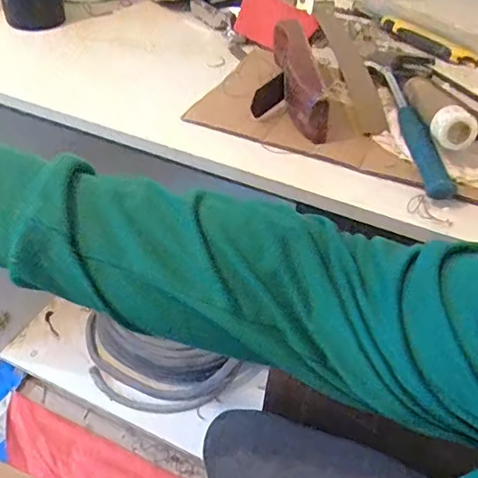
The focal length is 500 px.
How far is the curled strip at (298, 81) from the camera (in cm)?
55.1
